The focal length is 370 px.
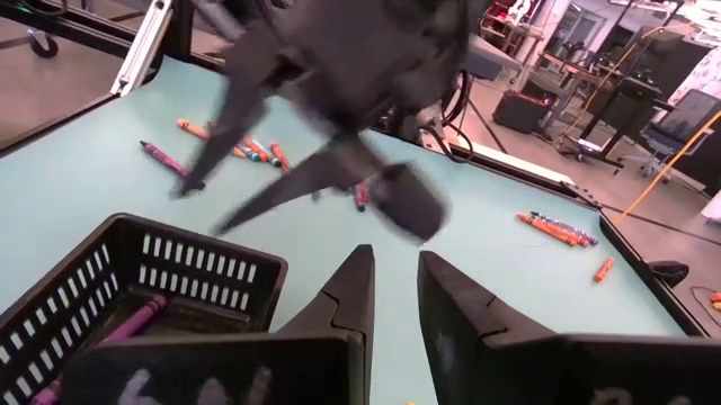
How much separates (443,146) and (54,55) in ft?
8.530

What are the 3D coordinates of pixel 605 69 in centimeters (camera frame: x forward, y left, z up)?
(399.5, -264.4, 149.7)

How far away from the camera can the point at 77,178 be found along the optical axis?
1.032 ft

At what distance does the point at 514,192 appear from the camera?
0.606 m

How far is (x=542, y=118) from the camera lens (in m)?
4.183

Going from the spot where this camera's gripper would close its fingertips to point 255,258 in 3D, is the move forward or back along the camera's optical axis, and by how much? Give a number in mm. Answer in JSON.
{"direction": "forward", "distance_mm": 128}

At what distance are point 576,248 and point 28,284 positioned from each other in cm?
59.9

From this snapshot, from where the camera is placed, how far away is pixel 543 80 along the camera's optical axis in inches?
175.64

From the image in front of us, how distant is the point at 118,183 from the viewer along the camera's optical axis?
32.7 cm

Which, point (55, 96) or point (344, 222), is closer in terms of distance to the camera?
point (344, 222)

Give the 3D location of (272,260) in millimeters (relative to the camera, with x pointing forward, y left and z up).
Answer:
(238, 61, -36)

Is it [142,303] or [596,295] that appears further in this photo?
[596,295]

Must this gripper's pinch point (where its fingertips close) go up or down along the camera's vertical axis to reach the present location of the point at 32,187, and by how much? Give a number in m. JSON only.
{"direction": "up", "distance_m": 0.032}

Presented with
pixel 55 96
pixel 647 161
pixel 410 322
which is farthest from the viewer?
pixel 647 161

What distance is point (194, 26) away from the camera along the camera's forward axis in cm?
53.6

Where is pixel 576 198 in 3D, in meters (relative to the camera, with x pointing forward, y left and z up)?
(0.672, -0.389, 0.011)

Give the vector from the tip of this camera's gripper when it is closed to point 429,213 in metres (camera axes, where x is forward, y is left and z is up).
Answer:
(0.089, -0.024, 0.014)

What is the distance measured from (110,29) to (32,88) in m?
1.792

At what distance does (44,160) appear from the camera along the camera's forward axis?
319 mm

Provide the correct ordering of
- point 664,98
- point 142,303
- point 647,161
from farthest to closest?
point 647,161 > point 664,98 > point 142,303

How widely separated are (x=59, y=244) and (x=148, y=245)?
82mm

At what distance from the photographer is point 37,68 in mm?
1965

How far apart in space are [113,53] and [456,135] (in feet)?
1.866

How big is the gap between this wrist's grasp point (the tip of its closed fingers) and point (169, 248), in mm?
192

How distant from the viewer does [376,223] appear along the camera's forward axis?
411 millimetres

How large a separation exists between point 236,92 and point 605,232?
2.052 feet

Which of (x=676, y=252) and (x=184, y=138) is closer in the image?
(x=184, y=138)
